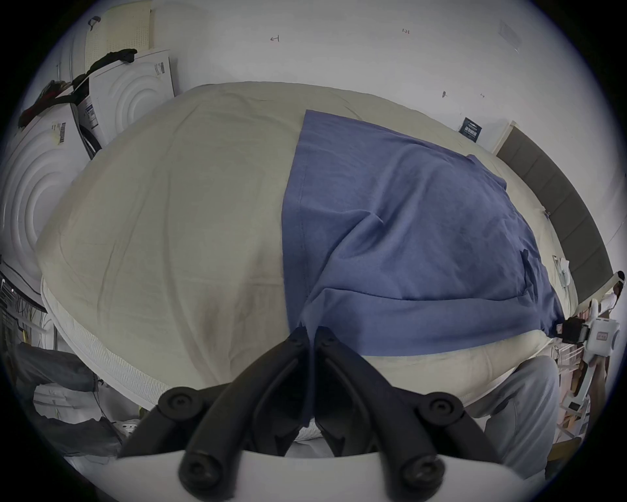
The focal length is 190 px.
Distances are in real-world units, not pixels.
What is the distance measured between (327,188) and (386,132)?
26.7cm

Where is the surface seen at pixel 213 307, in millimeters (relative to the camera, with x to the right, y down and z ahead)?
(-78, 43, 126)

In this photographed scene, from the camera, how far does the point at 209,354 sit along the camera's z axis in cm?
10.8

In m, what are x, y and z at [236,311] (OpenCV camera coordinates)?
(-0.059, 0.045, 0.128)

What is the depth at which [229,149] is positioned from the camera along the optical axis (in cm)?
23.7

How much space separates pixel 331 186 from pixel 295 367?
0.191 m

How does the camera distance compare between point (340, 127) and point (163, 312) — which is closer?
point (163, 312)

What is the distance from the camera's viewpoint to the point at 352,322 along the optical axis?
129mm

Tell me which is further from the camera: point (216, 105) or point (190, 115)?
point (216, 105)

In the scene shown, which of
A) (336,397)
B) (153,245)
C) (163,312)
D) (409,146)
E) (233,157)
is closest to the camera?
(336,397)

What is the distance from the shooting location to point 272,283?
0.144 meters

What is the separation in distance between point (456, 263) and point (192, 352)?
27.1 centimetres

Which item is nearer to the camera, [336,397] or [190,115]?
[336,397]

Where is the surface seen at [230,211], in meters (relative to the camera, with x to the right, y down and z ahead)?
(-0.086, -0.041, 0.175)

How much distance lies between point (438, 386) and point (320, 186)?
0.784 feet

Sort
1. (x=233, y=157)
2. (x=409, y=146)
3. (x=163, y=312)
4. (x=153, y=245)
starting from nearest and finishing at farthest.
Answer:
(x=163, y=312) < (x=153, y=245) < (x=233, y=157) < (x=409, y=146)

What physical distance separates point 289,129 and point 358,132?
0.136 meters

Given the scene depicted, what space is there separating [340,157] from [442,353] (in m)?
0.275

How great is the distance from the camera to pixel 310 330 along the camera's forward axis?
0.346 ft

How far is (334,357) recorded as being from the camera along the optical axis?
7.5cm

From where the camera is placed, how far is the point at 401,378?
4.43 inches

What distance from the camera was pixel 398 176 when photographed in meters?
0.243

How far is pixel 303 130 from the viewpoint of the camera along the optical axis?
284mm
